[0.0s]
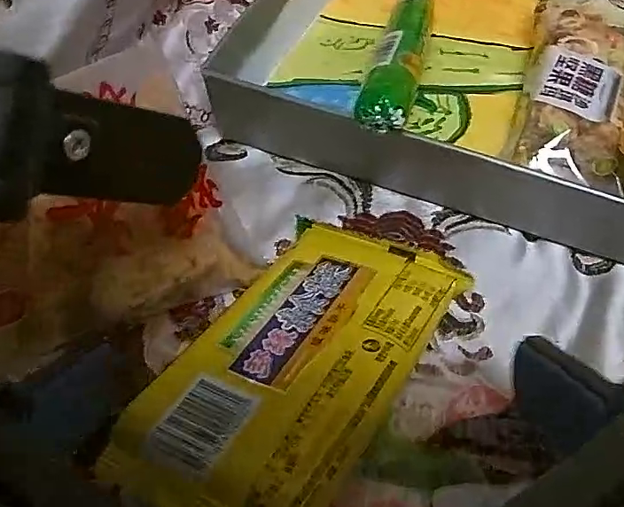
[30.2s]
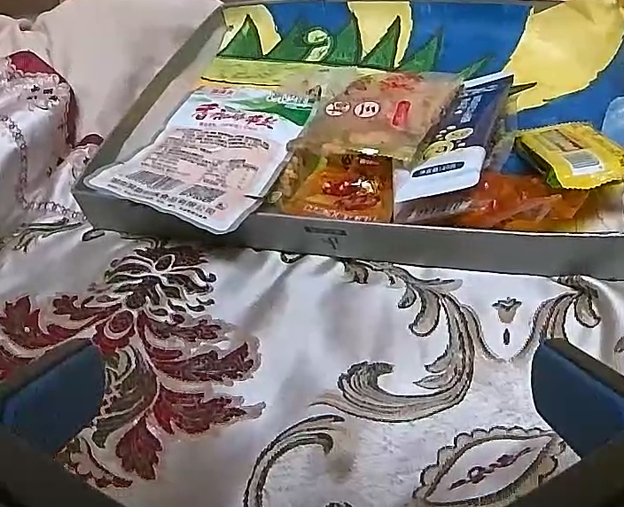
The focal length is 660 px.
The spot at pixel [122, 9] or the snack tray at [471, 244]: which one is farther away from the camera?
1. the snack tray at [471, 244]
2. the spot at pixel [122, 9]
2.
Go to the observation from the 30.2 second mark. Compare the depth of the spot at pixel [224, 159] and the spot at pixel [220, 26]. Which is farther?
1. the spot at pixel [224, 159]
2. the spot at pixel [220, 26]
2.
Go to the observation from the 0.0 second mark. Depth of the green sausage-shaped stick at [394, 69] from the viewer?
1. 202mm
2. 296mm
1.
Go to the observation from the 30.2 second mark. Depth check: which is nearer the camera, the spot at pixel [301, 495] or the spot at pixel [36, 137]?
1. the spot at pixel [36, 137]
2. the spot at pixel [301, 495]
2.
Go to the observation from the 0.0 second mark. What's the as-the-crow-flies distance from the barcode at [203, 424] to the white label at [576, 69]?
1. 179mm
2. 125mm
1.
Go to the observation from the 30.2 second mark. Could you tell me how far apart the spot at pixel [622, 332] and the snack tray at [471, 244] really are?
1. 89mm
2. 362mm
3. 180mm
1.
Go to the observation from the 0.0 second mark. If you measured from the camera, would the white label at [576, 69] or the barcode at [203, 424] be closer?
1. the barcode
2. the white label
1.
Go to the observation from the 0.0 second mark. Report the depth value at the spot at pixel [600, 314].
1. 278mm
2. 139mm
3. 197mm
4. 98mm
3.
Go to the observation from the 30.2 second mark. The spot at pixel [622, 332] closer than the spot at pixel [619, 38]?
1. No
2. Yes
2.
